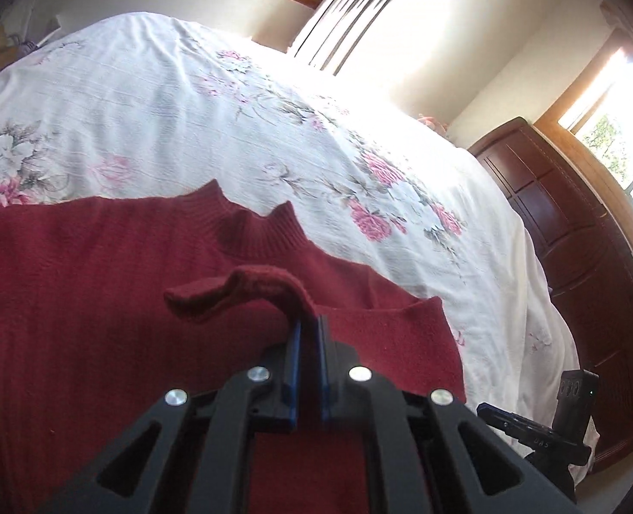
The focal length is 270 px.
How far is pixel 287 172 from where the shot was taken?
43.3 centimetres

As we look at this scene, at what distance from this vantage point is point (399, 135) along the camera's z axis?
897mm

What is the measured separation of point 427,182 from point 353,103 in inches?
16.80

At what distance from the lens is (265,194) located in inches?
14.57

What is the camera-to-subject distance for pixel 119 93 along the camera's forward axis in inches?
13.12

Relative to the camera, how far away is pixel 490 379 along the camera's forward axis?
0.35 metres

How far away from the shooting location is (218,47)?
653 millimetres

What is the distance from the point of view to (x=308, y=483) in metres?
0.15

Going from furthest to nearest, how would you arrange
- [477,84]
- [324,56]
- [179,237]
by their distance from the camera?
1. [477,84]
2. [324,56]
3. [179,237]

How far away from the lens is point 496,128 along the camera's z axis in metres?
1.17

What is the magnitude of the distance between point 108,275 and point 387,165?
0.66 m

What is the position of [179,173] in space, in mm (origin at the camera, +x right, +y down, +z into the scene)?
(-183, -113, 307)

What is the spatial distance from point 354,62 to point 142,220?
155.7cm

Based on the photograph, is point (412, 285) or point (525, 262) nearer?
point (412, 285)

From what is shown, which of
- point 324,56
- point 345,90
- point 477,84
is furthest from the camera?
point 477,84

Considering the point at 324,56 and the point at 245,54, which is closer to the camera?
the point at 245,54

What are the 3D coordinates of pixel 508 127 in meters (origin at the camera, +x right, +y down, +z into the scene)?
(1.143, -0.767, 1.108)

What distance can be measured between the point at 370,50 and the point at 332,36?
24.7 cm

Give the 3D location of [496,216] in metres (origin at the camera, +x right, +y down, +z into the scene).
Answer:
(0.631, -0.143, 0.758)

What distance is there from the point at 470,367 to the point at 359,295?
22.9 centimetres

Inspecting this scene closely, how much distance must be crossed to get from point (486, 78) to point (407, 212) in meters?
1.82

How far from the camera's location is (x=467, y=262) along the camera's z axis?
547mm

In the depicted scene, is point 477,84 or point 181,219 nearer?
point 181,219
